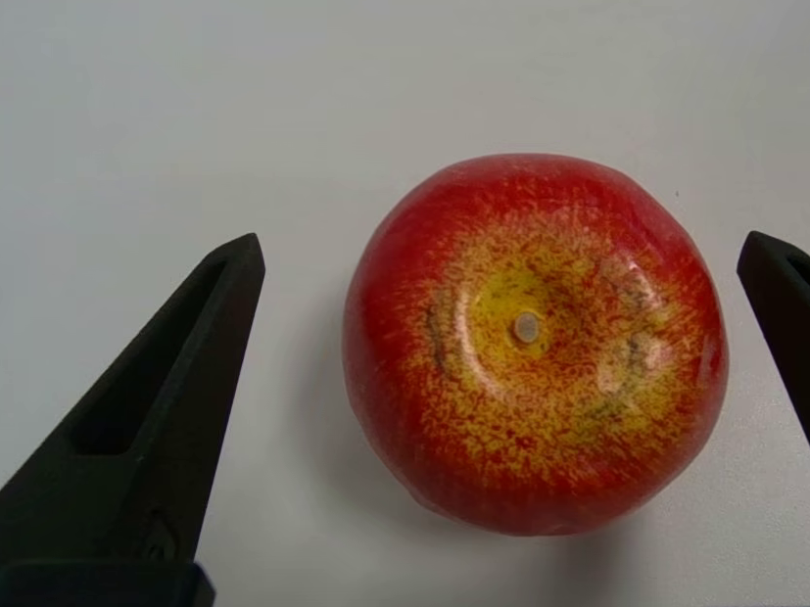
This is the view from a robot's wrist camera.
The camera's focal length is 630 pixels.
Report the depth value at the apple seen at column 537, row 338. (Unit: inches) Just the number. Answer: 4.0
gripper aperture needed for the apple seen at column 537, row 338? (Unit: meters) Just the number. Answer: 0.065
